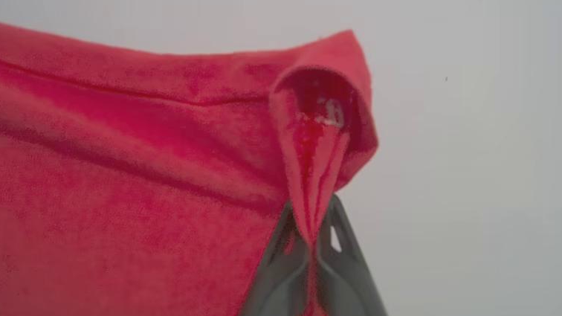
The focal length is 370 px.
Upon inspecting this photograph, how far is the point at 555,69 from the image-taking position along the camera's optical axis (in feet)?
0.715

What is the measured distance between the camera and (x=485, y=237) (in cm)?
25.6

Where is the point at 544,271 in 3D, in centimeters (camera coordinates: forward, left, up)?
(26.8, -20.1, -8.7)

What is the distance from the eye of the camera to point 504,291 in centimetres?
27.1

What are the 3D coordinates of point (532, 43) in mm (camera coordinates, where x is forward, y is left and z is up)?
(213, -156, 71)

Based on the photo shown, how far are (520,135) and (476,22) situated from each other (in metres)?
0.079

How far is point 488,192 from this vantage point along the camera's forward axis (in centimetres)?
24.0

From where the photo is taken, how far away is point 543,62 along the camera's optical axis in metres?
0.216

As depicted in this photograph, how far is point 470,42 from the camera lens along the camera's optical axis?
0.211 meters

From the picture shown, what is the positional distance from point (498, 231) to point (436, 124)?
0.098 m

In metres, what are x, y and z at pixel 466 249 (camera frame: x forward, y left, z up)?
(0.261, -0.135, -0.067)

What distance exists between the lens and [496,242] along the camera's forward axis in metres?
0.257

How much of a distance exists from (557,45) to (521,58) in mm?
26

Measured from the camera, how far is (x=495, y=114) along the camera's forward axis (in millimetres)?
222

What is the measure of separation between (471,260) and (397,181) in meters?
0.094

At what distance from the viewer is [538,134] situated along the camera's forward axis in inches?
8.96

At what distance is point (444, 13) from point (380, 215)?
0.134 m
